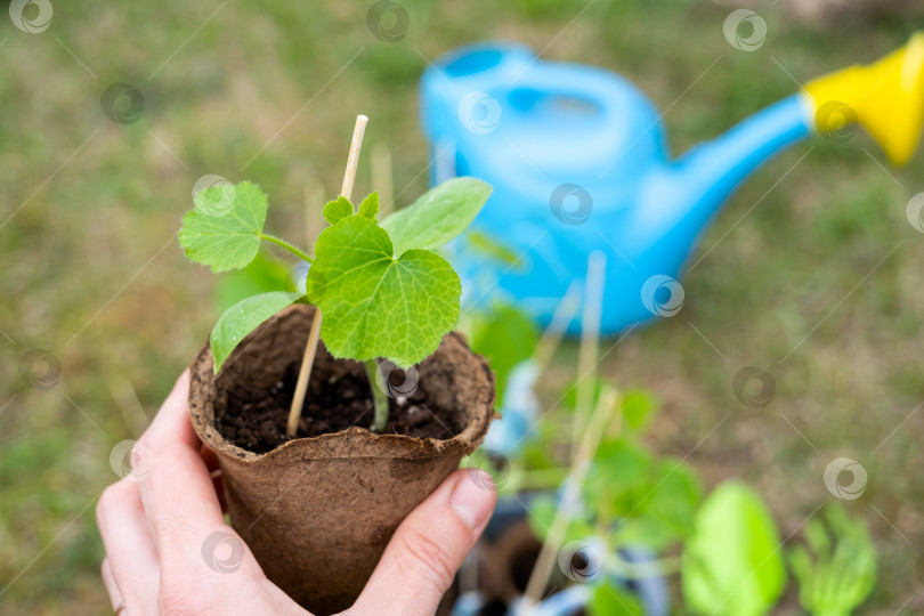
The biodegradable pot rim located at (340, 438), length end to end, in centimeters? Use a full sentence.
The longest measurement of the biodegradable pot rim located at (340, 438) is around 8 cm.
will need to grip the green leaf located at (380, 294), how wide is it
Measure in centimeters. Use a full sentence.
The green leaf located at (380, 294) is roughly 4 cm across.
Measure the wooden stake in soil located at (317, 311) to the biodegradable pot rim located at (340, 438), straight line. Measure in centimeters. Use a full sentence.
Between the wooden stake in soil located at (317, 311) and the biodegradable pot rim located at (340, 438), the distance is 4 cm.
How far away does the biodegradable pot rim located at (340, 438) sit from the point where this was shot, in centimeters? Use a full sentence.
Measured from the camera, the biodegradable pot rim located at (340, 438) is 34 cm away.
